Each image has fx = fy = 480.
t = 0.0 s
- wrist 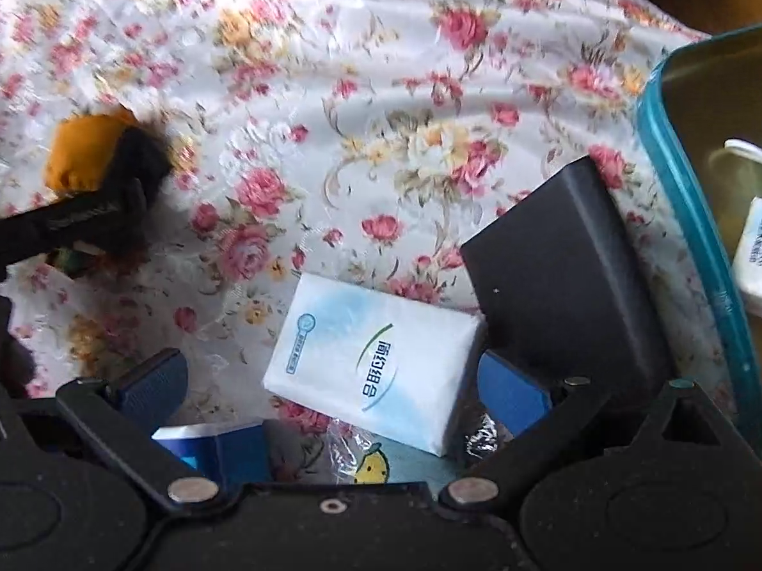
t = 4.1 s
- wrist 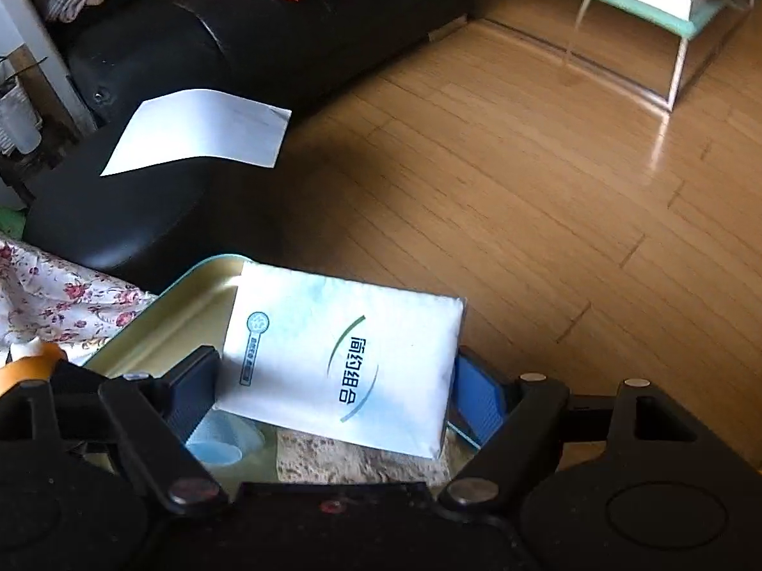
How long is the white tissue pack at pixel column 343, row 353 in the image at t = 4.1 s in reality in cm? Roughly 6.4cm at its longest.
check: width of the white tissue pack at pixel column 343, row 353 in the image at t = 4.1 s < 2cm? No.
